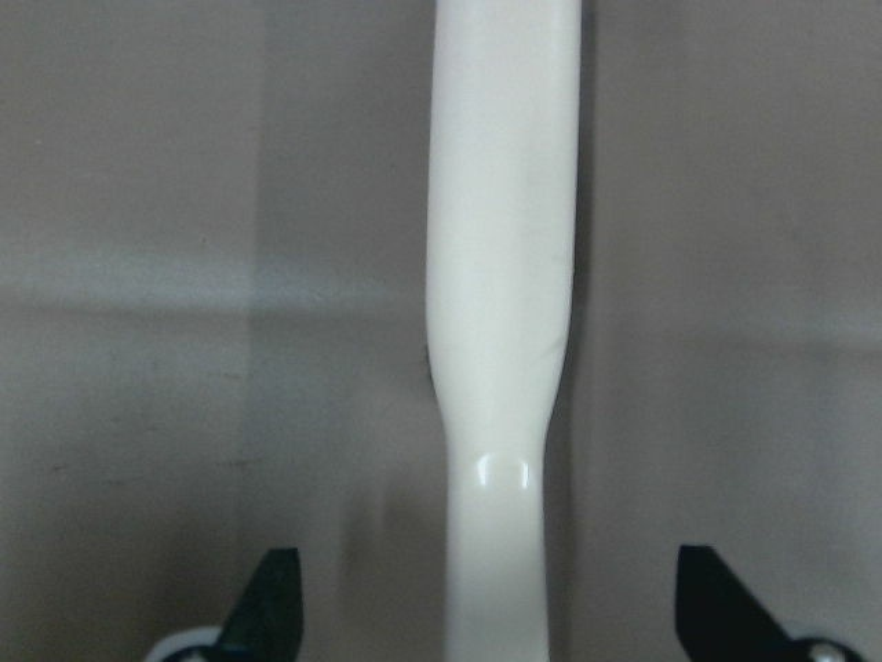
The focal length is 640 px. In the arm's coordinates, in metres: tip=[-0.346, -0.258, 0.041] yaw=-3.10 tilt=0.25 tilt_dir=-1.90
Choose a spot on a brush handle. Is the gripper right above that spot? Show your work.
Brush handle: pixel (506, 54)
Where the gripper would land: (494, 562)
Error right in the image ≈ 0.004 m
Error up in the image ≈ 0.128 m
Image right, in the arm's axes = (cos(yaw), sin(yaw)) = (cos(-3.10), sin(-3.10)) = (-0.999, -0.042)
Image up, in the arm's axes = (-sin(yaw), cos(yaw)) = (0.042, -0.999)
Move = error right · image right + error up · image up = 0.004 · (-0.999, -0.042) + 0.128 · (0.042, -0.999) = (0.001, -0.128) m
Goal = tip + move = (-0.346, -0.258) + (0.001, -0.128) = (-0.345, -0.386) m
Distance to move = √(0.001² + (-0.128)²) = 0.128 m
Lined up (within 0.02 m)? 0.128 ≥ 0.02, so no
